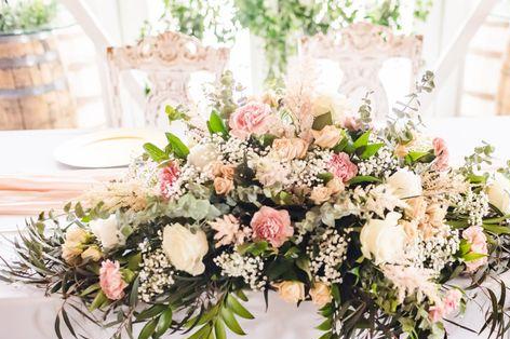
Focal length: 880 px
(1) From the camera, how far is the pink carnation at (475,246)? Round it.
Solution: 1.3 meters
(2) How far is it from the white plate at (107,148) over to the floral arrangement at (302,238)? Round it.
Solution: 0.9 meters
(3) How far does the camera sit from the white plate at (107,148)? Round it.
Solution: 2.0 meters
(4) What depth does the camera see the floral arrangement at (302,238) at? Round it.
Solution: 1.3 meters
